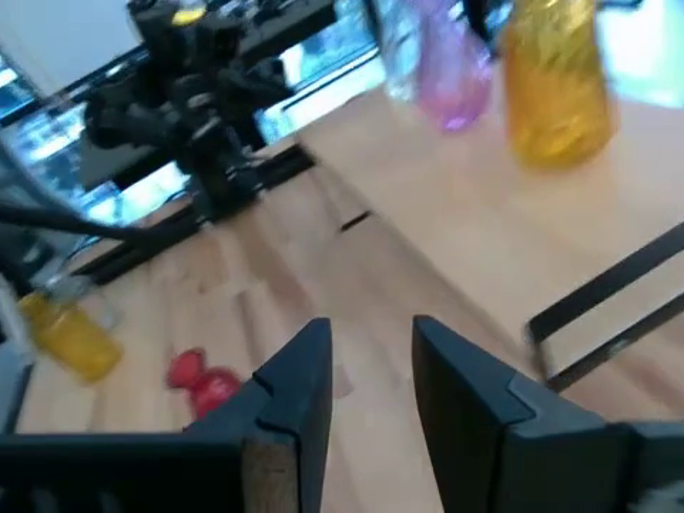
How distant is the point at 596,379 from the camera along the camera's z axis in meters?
0.346

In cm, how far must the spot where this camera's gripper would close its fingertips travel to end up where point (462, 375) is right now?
3.6

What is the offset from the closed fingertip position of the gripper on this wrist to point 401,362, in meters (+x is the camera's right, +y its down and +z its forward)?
(0.047, 0.078, 0.313)

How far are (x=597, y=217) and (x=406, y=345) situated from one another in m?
0.219

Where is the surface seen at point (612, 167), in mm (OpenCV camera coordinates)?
(165, -55, 286)

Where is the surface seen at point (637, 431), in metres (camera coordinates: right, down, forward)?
(0.025, 0.015, 0.039)

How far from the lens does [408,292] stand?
484 mm

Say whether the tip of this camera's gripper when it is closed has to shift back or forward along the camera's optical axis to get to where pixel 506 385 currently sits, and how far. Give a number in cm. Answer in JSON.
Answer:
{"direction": "back", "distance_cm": 3.8}

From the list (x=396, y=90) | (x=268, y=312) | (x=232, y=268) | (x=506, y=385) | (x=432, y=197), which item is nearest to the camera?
(x=506, y=385)

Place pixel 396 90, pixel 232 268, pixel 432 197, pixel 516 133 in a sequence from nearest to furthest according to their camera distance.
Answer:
1. pixel 516 133
2. pixel 432 197
3. pixel 396 90
4. pixel 232 268

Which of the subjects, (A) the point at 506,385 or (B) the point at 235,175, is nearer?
(A) the point at 506,385

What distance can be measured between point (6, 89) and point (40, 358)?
312.0cm

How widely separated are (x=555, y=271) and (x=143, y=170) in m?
1.007

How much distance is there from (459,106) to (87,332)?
498 millimetres

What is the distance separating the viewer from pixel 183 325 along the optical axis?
0.592m

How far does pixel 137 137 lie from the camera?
0.758m

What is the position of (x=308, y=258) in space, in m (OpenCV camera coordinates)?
(-0.043, 0.003, 0.596)

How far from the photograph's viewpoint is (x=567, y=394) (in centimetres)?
34.6

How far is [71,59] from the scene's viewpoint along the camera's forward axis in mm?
2855

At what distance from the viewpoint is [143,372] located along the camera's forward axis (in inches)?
21.67

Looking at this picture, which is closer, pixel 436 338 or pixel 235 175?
pixel 436 338

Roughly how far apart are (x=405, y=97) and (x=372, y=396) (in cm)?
29.5

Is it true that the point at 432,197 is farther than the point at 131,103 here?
No

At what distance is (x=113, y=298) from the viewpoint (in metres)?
0.715

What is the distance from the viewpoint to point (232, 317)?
1.852 ft

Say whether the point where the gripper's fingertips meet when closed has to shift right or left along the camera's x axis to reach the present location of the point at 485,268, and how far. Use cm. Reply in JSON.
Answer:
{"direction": "right", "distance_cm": 7.5}

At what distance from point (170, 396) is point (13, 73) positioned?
3.336 meters
